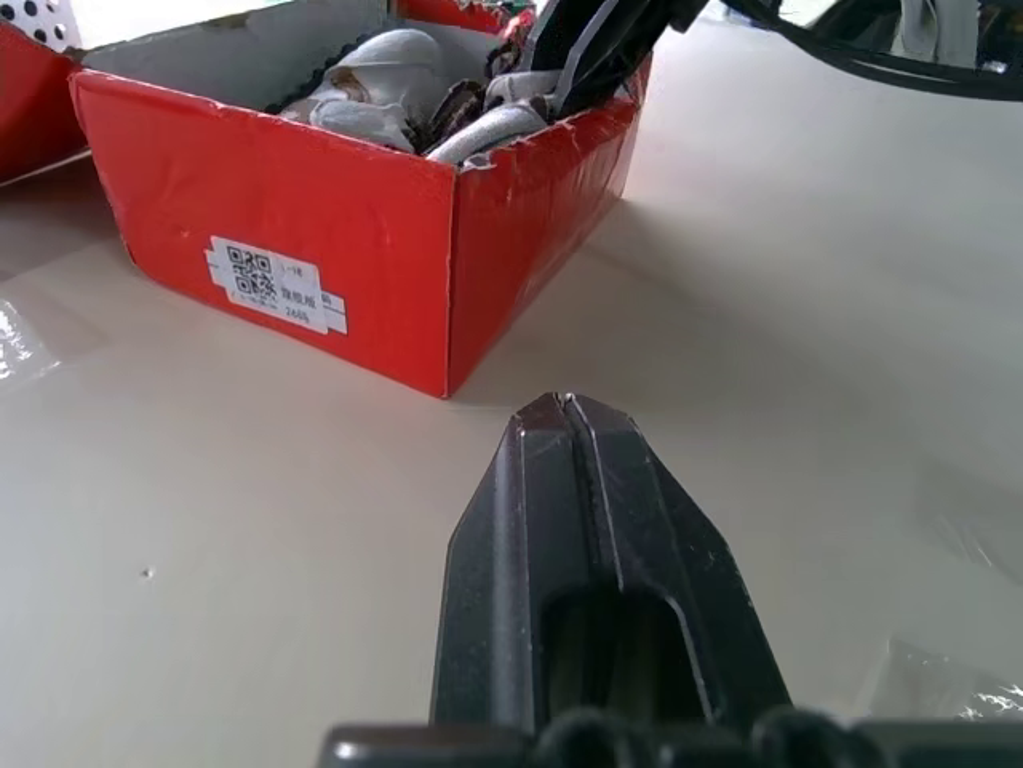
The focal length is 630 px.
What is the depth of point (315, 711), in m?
0.124
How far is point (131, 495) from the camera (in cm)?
15.9
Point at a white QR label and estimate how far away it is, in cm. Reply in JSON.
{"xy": [264, 280], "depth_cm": 19.8}
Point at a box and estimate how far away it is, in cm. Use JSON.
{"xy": [395, 260], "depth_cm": 17.0}
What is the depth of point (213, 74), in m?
0.234
